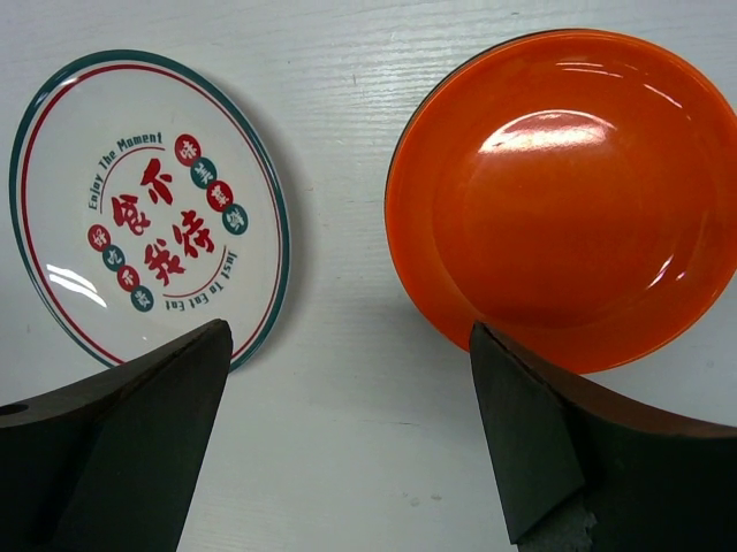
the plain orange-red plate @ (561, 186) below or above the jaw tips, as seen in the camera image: above
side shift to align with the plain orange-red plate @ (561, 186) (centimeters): 9.5 to the right
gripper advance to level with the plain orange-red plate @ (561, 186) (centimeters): 8.5
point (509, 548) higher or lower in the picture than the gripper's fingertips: lower
